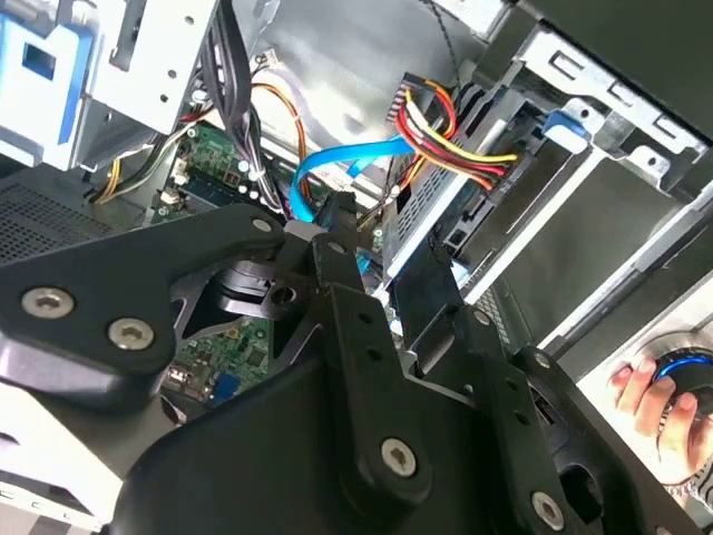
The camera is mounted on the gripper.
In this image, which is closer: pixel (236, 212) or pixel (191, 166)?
Pixel (236, 212)
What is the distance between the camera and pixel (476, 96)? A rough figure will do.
0.24 m
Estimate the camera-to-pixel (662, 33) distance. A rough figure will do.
0.14 m
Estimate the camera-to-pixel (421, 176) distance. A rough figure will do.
0.26 m
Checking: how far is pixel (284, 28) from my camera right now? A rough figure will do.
0.30 m
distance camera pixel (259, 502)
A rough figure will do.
0.06 m
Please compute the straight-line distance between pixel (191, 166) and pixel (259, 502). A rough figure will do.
0.32 m
